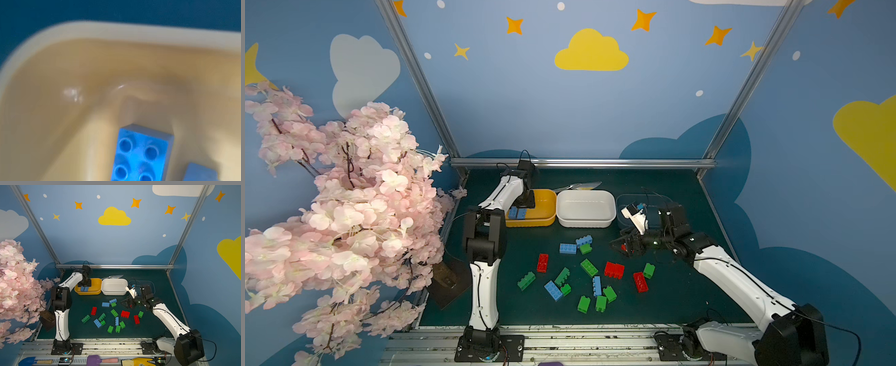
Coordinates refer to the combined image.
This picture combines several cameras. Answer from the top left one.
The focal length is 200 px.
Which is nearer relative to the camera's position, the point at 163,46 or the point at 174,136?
the point at 163,46

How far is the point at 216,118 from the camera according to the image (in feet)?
0.395

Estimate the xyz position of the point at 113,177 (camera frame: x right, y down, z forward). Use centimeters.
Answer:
(-0.4, 5.0, 12.5)

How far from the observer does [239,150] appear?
0.375 ft

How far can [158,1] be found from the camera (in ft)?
0.459

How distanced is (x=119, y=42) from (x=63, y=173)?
94mm

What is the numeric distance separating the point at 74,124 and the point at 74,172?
0.109 ft

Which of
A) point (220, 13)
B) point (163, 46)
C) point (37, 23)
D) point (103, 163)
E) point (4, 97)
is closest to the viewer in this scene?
point (163, 46)

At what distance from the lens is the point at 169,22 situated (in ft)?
0.447

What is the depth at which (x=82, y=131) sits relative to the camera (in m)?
0.151

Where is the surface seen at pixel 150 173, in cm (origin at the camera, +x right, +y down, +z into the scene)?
(1.7, 4.5, 11.2)

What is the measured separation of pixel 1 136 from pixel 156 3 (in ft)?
0.362

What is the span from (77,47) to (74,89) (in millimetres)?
39

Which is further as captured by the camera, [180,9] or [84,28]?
[180,9]

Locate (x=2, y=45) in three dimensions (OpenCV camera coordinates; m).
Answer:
(-0.087, -0.031, 0.194)

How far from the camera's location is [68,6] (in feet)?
0.553

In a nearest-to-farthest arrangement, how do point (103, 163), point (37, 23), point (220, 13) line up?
point (220, 13) → point (103, 163) → point (37, 23)

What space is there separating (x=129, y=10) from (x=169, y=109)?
68mm

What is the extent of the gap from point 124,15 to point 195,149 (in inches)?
3.85

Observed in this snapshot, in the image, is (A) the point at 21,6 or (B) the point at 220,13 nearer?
(B) the point at 220,13

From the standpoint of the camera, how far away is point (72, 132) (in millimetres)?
143

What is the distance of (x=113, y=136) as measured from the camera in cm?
15.1

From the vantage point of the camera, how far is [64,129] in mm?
136
